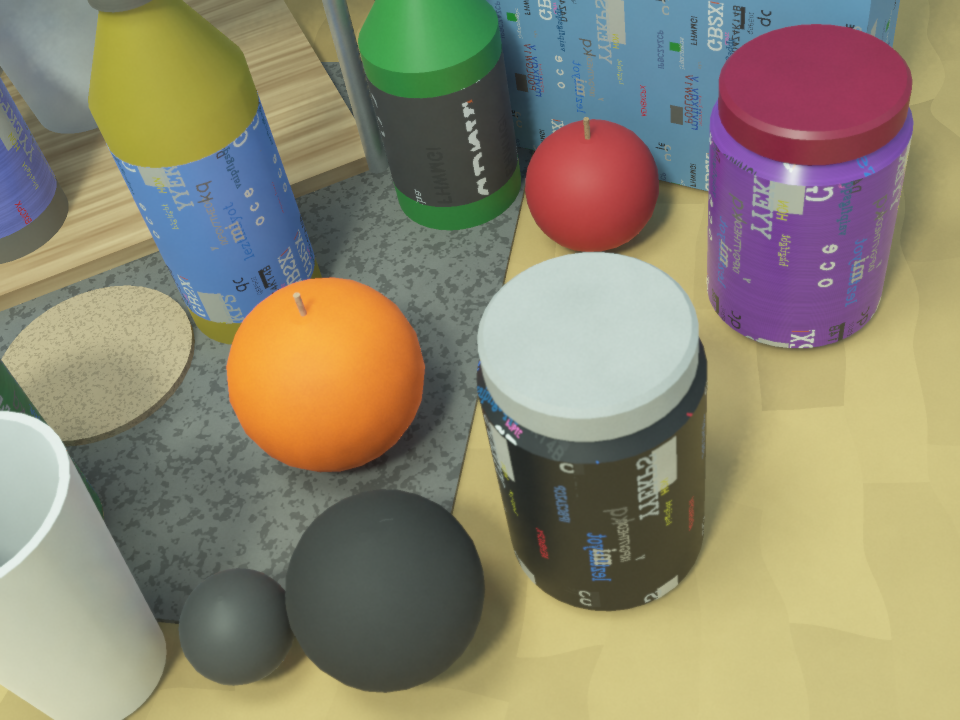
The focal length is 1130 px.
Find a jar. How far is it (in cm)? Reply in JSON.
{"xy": [597, 426], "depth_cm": 31.8}
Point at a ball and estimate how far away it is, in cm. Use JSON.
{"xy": [384, 590], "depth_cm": 34.6}
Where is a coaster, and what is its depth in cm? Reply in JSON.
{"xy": [102, 360], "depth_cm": 50.8}
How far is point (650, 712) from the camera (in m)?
0.38
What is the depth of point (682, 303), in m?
0.34
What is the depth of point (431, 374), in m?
0.48
